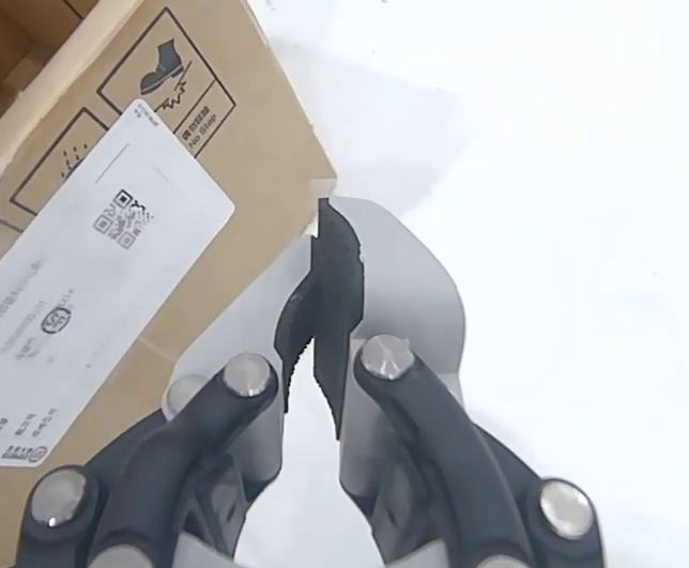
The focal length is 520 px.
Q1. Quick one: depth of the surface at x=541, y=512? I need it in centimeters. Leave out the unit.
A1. 7.4

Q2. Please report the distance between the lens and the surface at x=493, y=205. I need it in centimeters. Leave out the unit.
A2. 25.7

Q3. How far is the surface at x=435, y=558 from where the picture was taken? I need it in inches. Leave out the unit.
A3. 2.6

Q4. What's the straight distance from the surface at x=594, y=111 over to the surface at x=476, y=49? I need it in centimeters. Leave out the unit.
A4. 7.5

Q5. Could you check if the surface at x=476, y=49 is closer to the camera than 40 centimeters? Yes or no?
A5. yes

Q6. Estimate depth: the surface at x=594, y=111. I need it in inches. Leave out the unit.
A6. 10.1

